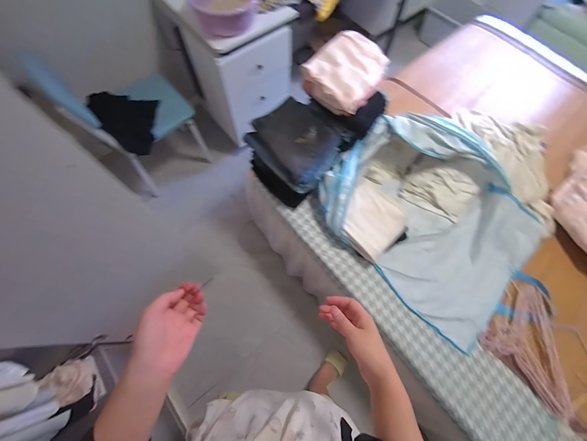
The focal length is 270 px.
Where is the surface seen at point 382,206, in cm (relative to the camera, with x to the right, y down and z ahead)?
(34.3, -5.3, 102.5)

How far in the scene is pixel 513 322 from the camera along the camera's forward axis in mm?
970

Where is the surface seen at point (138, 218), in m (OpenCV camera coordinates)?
(-0.691, -0.007, 1.184)

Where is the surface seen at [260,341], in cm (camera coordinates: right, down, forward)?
(-17.8, 65.5, 143.2)

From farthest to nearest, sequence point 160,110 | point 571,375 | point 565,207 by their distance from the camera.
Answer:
point 160,110 > point 565,207 > point 571,375

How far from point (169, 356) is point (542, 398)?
3.873 feet

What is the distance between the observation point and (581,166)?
113.8 cm

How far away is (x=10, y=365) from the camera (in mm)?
754

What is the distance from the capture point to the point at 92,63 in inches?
45.07

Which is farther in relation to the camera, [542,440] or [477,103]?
[477,103]

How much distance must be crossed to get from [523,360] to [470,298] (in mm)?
238

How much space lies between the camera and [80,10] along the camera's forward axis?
0.930 metres

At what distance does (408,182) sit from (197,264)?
3.678 feet

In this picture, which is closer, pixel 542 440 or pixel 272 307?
pixel 542 440

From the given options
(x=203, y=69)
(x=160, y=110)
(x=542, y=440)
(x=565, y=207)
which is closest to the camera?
(x=542, y=440)

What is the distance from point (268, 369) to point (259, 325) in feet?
0.714

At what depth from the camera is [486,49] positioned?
5.003 ft

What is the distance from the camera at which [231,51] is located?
1.171 m

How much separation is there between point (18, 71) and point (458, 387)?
1606 mm

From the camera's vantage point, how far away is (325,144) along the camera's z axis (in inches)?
38.31

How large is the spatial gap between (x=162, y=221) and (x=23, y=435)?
0.836 m

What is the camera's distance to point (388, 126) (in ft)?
3.404

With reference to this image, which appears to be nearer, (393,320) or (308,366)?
(393,320)
